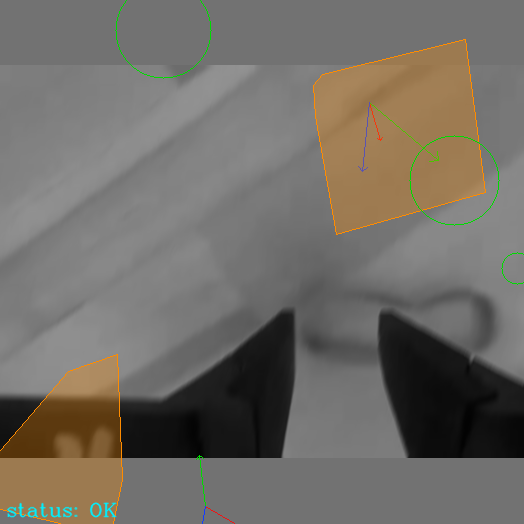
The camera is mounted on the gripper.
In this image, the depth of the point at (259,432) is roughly 2.4 inches.
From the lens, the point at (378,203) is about 5.1 inches away.
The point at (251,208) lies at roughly 5.2 inches from the camera.
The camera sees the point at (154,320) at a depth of 5.2 inches.
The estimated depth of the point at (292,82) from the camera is 5.2 inches.
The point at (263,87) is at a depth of 5.2 inches.
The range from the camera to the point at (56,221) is 5.3 inches.
